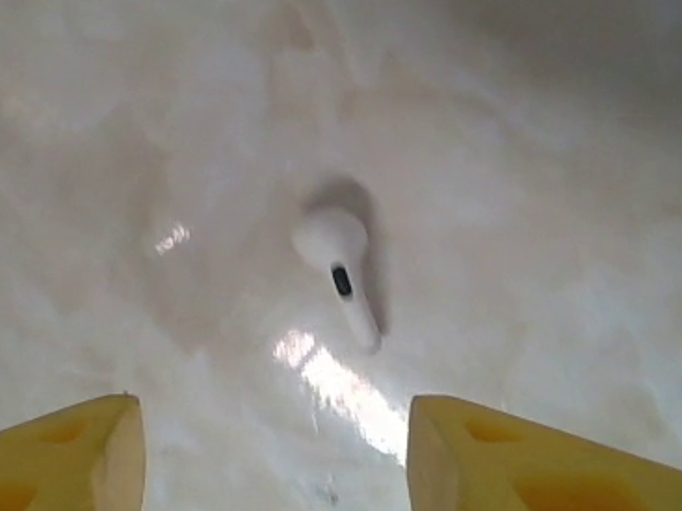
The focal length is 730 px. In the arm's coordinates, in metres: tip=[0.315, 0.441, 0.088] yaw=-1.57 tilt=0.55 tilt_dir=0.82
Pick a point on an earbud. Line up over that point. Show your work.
Earbud: pixel (327, 238)
Spot straight below the gripper: (411, 288)
Gap right in the image ≈ -0.018 m
Gap up in the image ≈ 0.011 m
Image right, in the arm's axes = (cos(yaw), sin(yaw)) = (cos(-1.57), sin(-1.57)) = (0.001, -1.000)
Image up, in the arm's axes = (-sin(yaw), cos(yaw)) = (1.000, 0.001)
Move = gap right × image right + gap up × image up = -0.018 × (0.001, -1.000) + 0.011 × (1.000, 0.001) = (0.011, 0.018) m
New position = tip + move = (0.315, 0.441) + (0.011, 0.018) = (0.326, 0.459) m
Distance to move = √(0.011² + 0.018²) = 0.021 m
Lined up before moving (within 0.02 m)? 0.021 ≥ 0.02, so no
